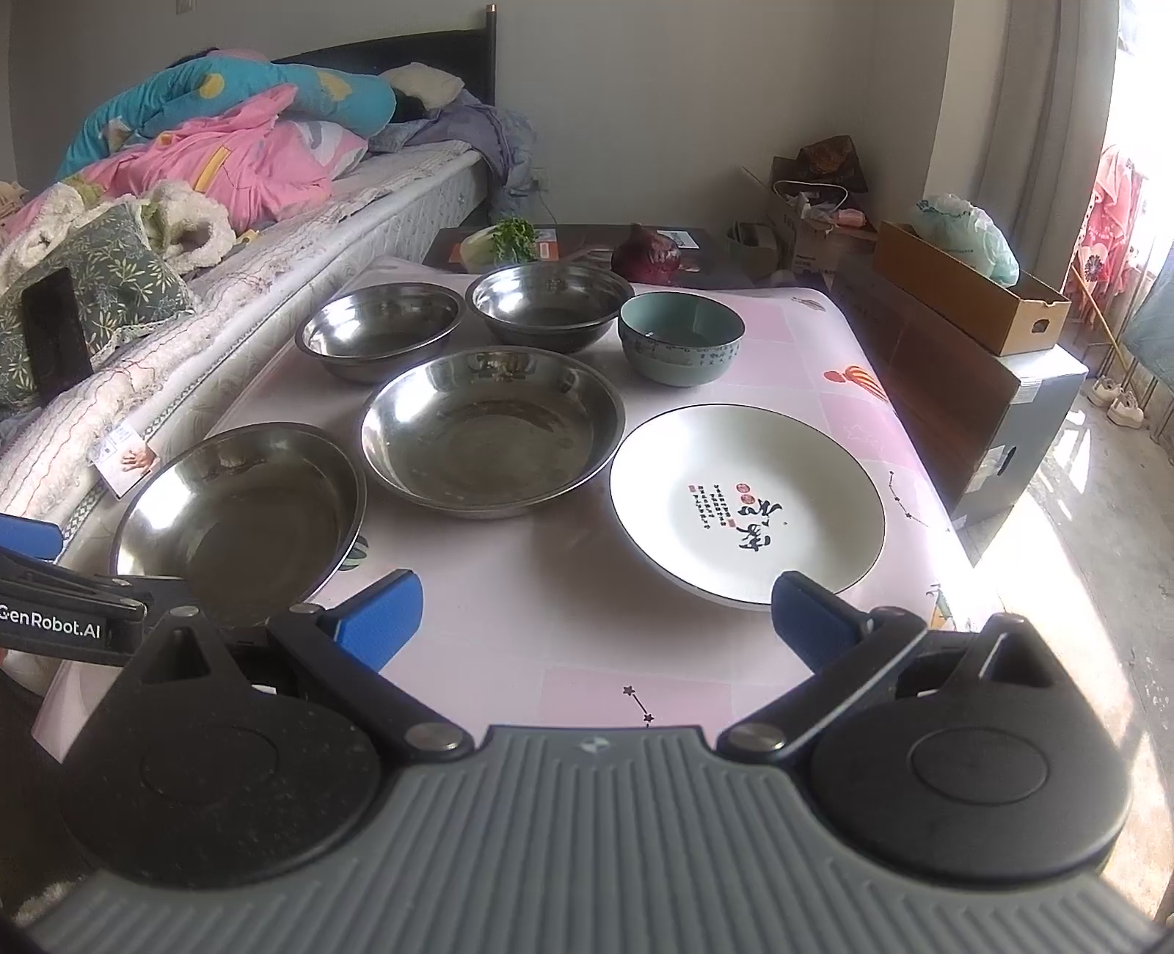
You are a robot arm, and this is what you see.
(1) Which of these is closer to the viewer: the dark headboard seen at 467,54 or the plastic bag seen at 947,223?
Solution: the plastic bag
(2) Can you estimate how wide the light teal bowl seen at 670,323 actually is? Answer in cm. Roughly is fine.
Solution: 10 centimeters
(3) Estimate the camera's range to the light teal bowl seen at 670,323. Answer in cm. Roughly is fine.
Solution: 52 centimeters
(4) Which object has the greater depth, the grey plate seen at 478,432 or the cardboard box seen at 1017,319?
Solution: the cardboard box
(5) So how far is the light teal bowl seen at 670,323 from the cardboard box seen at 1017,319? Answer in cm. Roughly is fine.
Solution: 72 centimeters
